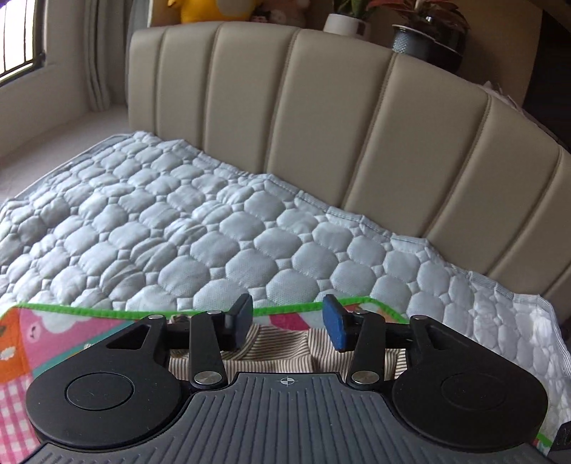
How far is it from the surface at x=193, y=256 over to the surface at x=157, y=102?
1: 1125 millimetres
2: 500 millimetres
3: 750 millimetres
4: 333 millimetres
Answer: 2
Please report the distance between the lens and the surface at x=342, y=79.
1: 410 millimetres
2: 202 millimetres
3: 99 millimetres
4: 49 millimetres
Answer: 1
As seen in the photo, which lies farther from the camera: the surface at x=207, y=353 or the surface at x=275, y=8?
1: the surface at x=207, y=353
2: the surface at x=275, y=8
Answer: 2
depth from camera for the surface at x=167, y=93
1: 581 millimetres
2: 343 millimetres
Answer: 1
